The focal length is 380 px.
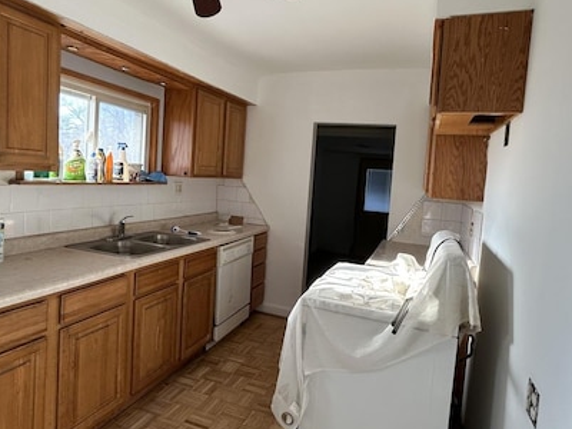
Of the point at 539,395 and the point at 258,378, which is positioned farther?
the point at 258,378

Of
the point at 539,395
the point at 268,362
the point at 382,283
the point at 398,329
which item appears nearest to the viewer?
the point at 539,395

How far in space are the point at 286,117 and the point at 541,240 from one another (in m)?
2.83

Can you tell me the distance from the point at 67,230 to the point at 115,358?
0.85 m

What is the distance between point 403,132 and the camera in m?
3.27

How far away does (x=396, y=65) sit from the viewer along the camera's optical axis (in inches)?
123

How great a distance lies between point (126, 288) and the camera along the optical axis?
2.09m

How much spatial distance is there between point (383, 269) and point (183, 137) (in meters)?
1.91

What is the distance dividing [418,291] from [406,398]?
0.42 meters

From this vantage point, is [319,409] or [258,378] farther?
[258,378]

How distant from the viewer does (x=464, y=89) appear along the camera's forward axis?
1.43m

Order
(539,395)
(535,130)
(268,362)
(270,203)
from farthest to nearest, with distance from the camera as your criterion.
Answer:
(270,203) → (268,362) → (535,130) → (539,395)

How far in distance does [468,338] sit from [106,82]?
2.80 m

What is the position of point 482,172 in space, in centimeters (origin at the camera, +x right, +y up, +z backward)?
(125, 27, -238)

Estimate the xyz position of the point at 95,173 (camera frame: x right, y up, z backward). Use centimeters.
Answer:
(-131, 29, -256)

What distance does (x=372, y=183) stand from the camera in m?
4.85

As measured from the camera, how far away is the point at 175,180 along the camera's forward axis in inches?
131

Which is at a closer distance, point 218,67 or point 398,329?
point 398,329

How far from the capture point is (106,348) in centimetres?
199

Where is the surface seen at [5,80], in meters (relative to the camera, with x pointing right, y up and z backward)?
(-1.26, 0.60, -1.65)

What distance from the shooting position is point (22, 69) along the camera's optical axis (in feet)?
5.62

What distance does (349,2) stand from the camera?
198 cm

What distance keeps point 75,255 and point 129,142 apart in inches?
47.0
